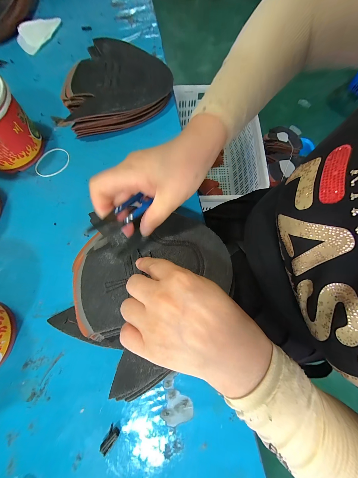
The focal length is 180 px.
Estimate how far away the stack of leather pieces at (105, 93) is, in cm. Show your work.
Edges: (128, 42), (77, 138)
Real size ≈ 19.9 cm
Apparent size = sqrt((128 - 77)^2 + (138 - 42)^2) = 109 px
Depth = focal length * real size / apparent size = 180 * 19.9 / 109 = 32.9 cm
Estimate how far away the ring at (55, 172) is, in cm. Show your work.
Edges: (36, 163), (69, 163)
Real size ≈ 5.7 cm
Apparent size = 69 - 36 = 33 px
Depth = focal length * real size / apparent size = 180 * 5.7 / 33 = 31.1 cm
